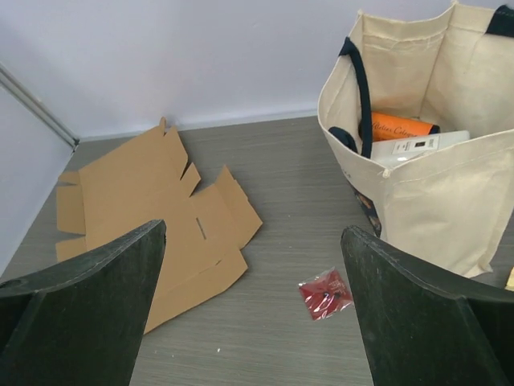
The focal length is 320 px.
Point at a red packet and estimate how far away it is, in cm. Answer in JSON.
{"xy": [325, 293], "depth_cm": 49.9}
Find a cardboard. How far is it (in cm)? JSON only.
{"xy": [141, 182], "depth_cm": 76.4}
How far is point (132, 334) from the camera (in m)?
0.11
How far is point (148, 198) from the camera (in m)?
0.73
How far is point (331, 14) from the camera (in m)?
0.57
